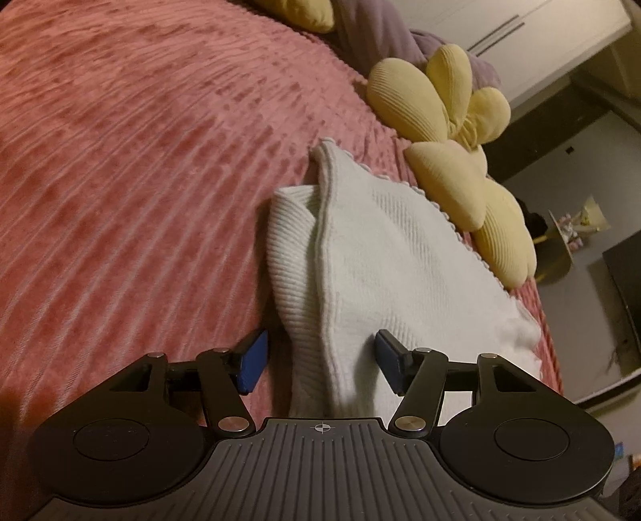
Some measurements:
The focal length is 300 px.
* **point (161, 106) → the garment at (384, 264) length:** 17.6cm
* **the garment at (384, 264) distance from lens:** 18.0cm
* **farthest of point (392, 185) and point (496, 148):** point (496, 148)
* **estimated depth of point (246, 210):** 17.3cm
